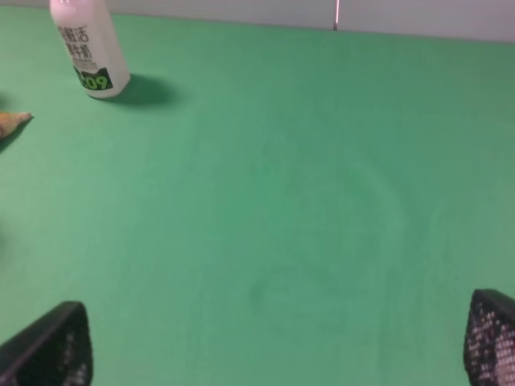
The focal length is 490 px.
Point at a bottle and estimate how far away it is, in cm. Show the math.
Position in the image: (83, 22)
Edges: (68, 52), (115, 36)
Span in pixels = sqrt((115 - 68)**2 + (52 - 36)**2) = 50 px
Physical span ~ 5.5 cm
Distance from the camera = focal length * physical span / span in pixels = 490 * 5.5 / 50 = 53.9 cm
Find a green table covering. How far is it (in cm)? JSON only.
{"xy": [285, 212], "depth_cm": 46.1}
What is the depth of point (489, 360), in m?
0.12
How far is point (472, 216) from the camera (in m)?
0.45
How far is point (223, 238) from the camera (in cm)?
44.5
